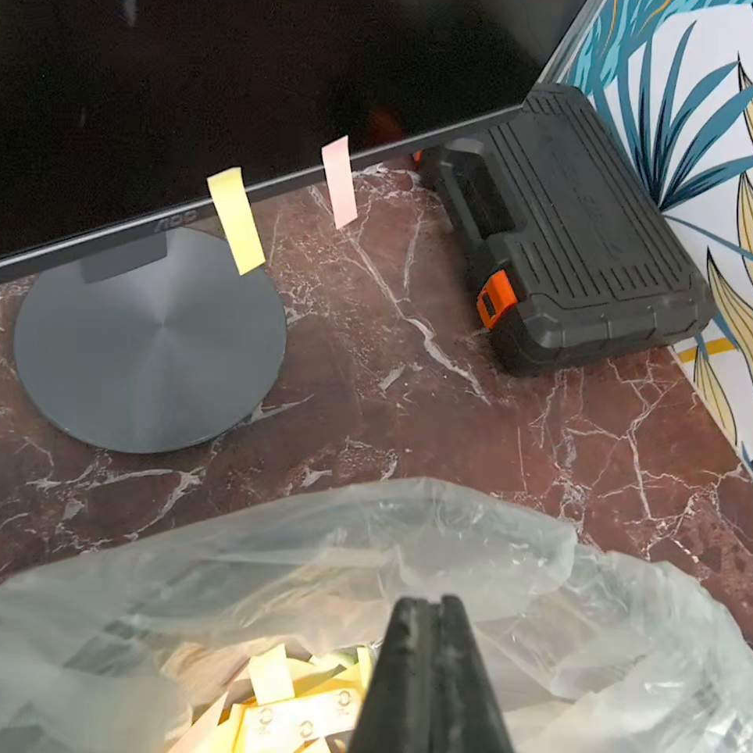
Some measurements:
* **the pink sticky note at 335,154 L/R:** left
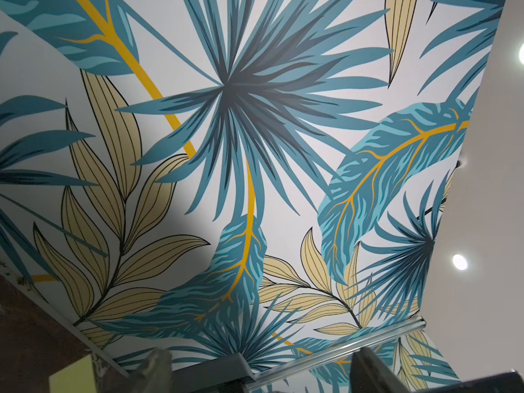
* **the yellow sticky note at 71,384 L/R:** left
